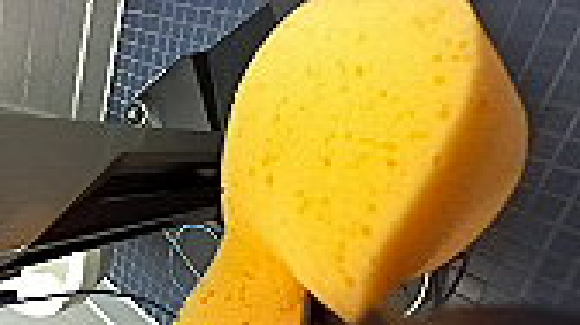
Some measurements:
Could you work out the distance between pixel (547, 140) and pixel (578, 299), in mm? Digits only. 302
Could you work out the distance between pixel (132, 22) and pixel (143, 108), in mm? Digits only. 603
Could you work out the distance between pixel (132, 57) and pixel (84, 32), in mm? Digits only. 172
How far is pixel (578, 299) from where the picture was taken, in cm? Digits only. 55.7
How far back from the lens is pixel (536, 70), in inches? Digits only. 21.9
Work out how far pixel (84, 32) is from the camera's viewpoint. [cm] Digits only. 103.1
